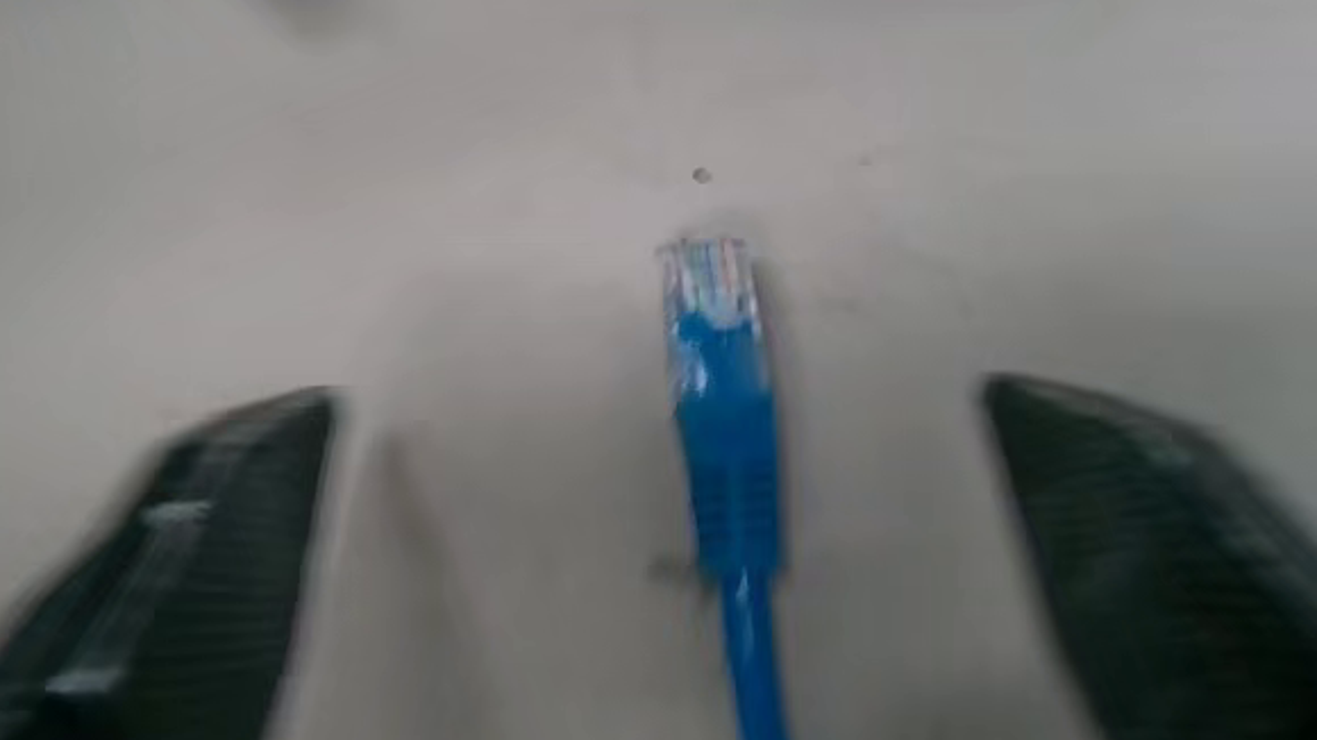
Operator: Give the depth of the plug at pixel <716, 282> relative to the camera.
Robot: 4 in
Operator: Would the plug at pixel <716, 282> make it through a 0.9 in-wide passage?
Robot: yes
